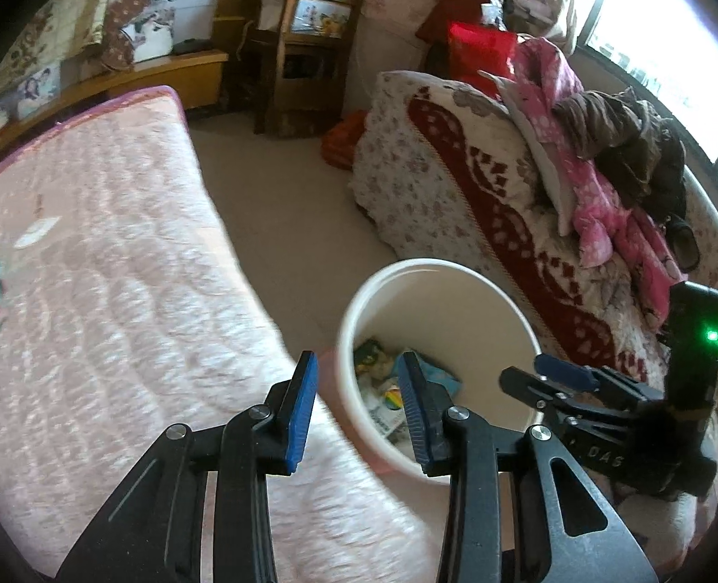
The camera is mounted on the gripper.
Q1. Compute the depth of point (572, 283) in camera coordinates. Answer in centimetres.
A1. 41.1 cm

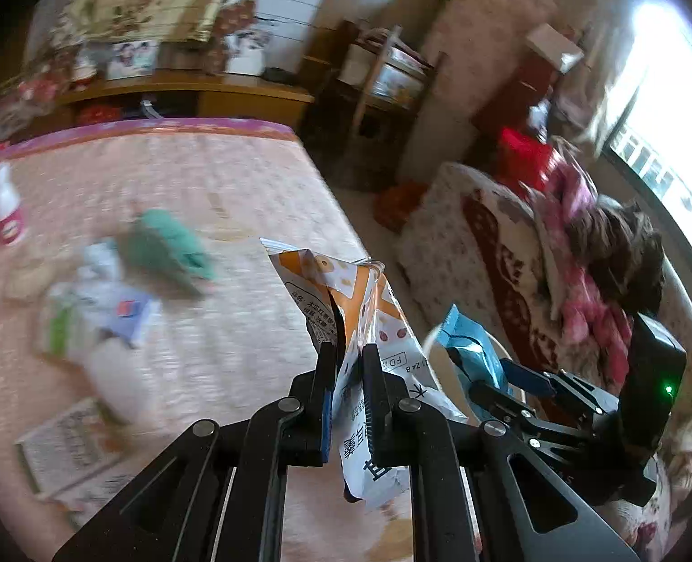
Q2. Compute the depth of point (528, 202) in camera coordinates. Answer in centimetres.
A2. 81.4 cm

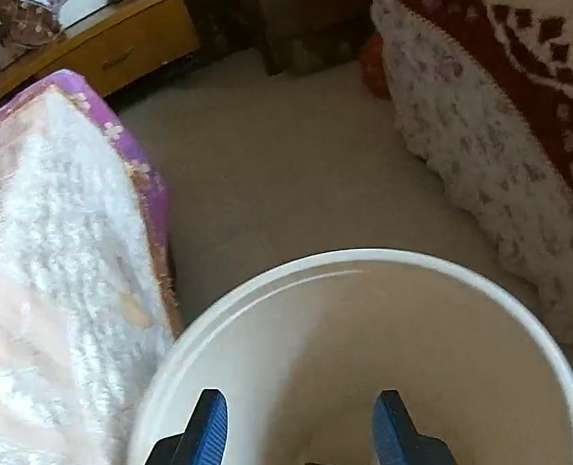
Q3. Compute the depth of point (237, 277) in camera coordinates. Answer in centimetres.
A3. 80.5 cm

